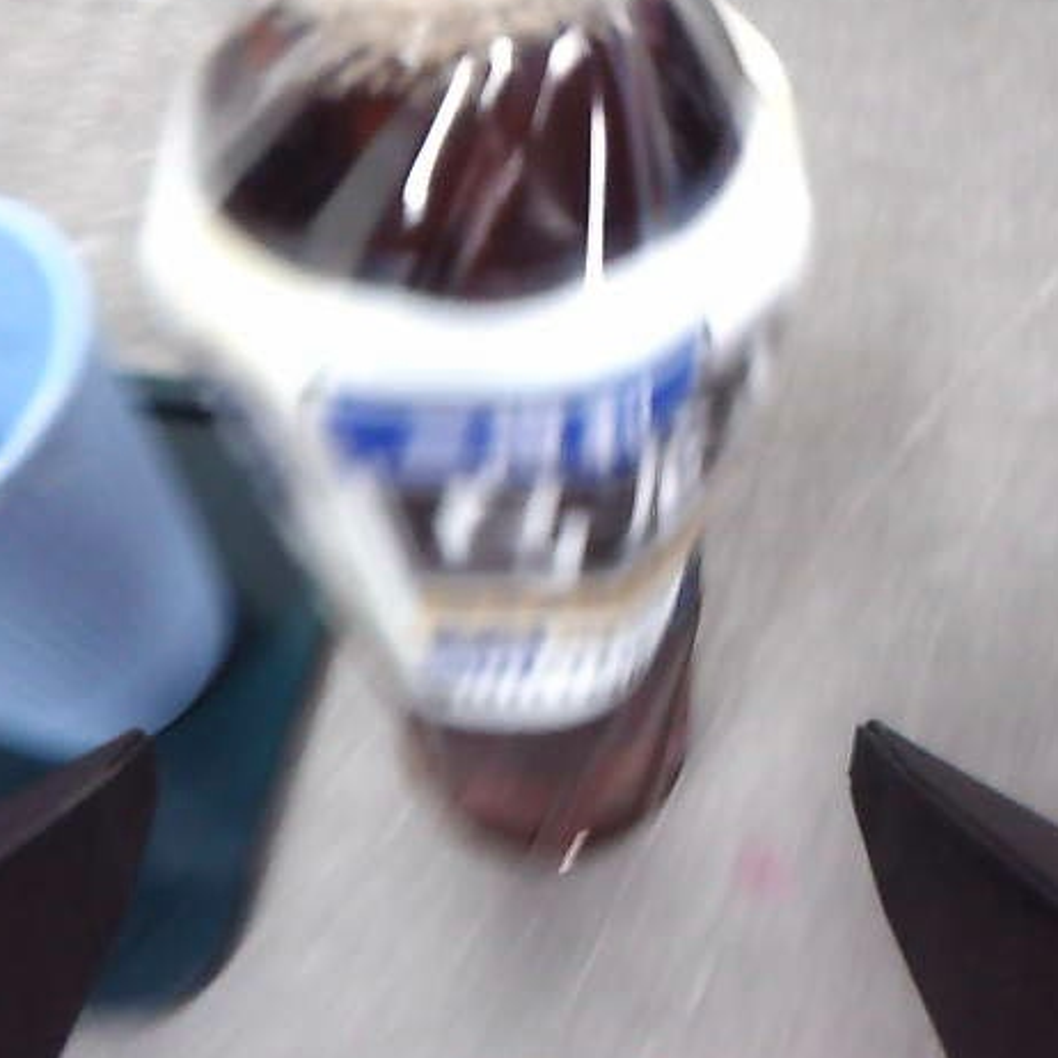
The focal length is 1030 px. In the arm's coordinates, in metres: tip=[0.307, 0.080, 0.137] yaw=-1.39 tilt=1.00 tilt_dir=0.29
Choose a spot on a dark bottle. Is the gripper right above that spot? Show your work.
Dark bottle: at (509, 404)
Where the gripper would land: (586, 970)
Gap right in the image ≈ 0.007 m, after correcting for the viewing angle (in raw pixels, the point is left of the landing spot)
Gap up in the image ≈ 0.008 m
Image right, in the arm's axes = (cos(yaw), sin(yaw)) = (cos(-1.39), sin(-1.39)) = (0.180, -0.984)
Image up, in the arm's axes = (-sin(yaw), cos(yaw)) = (0.984, 0.180)
Move = gap right × image right + gap up × image up = 0.007 × (0.180, -0.984) + 0.008 × (0.984, 0.180) = (0.009, -0.005) m
New position = tip + move = (0.307, 0.080) + (0.009, -0.005) = (0.316, 0.075) m
Length of the move = √(0.009² + (-0.005)²) = 0.010 m
Lined up (within 0.02 m)? 0.010 < 0.02, so yes
